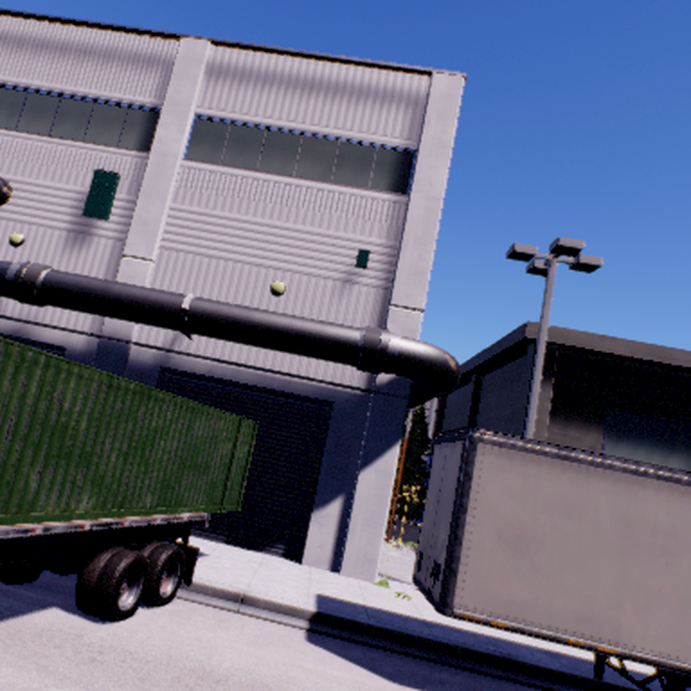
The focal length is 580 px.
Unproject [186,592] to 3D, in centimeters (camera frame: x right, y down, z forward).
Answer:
(-308, 474, 1068)

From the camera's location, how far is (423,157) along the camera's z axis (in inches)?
690

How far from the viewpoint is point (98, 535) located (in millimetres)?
8642

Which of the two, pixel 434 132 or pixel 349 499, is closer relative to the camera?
pixel 349 499

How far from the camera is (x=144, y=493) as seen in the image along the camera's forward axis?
9.39m

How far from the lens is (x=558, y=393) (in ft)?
89.1

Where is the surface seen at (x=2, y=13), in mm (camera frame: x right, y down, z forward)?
(-11412, -11047, 17971)

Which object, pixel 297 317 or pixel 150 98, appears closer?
pixel 297 317

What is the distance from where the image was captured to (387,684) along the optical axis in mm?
8807

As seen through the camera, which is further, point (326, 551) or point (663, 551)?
point (326, 551)

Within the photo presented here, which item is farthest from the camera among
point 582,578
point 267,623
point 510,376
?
point 510,376

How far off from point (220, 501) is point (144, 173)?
10382 mm

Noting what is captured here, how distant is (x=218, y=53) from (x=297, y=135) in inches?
152

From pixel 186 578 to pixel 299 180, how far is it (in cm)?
1168

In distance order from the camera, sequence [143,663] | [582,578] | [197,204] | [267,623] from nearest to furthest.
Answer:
[143,663] < [582,578] < [267,623] < [197,204]

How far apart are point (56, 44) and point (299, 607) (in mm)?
18593

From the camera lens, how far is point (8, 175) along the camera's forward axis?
1701 centimetres

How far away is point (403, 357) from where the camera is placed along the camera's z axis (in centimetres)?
1501

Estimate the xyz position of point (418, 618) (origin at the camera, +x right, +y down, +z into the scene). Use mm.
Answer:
(1479, 5788, 12449)

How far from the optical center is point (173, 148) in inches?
678

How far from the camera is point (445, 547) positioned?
30.4 feet

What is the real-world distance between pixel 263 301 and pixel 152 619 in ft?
31.6

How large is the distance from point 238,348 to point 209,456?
17.2 feet
